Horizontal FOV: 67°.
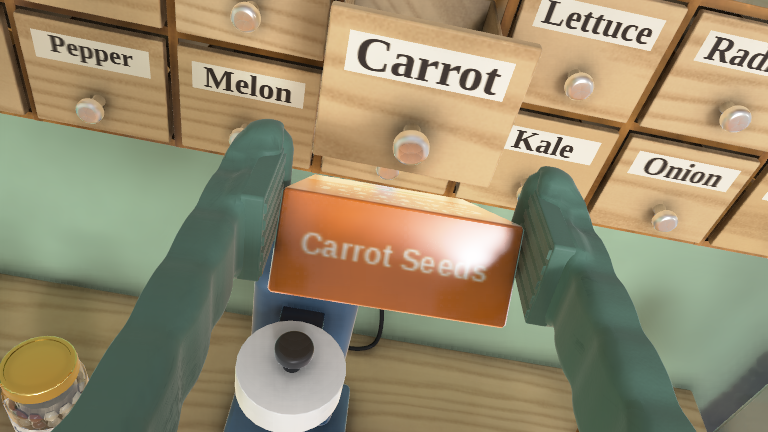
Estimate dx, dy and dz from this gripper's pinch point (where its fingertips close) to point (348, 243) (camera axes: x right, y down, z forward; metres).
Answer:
(-0.016, 0.014, -0.014)

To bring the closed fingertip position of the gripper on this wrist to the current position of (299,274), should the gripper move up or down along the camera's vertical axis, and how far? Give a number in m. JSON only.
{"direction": "down", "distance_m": 0.023}

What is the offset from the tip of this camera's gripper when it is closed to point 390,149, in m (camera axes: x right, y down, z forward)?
(-0.002, -0.029, 0.129)

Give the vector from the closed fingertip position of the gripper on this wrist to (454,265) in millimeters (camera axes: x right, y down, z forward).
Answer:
(14, 20, -12)

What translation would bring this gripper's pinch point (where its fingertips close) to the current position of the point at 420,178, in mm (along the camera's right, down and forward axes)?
(22, -23, 271)

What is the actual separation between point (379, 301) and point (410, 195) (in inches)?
2.62

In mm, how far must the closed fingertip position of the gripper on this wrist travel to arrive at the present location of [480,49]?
120

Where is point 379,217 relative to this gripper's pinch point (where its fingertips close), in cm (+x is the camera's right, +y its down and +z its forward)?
(-0.7, 0.7, -1.5)

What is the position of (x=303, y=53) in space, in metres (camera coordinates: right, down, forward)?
(-0.053, -0.108, 0.386)

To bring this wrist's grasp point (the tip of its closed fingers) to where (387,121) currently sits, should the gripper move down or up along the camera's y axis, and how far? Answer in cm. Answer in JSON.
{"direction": "up", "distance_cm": 4.2}

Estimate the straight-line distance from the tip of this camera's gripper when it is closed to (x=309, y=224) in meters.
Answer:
0.032

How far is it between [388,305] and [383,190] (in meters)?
0.069

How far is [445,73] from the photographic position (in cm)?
27.5

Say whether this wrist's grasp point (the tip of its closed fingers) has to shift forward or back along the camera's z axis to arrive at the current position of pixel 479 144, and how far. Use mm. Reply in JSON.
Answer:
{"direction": "forward", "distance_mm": 123}

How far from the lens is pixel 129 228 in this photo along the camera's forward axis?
2.381 ft

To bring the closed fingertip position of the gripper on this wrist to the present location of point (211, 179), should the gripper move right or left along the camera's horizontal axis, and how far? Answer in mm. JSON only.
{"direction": "left", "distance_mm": 48}

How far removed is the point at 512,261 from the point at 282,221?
0.066m

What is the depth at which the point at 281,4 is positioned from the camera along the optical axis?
365 mm

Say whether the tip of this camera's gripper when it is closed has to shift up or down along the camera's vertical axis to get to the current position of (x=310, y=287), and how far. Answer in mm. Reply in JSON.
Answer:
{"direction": "down", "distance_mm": 26}

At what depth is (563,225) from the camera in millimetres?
150
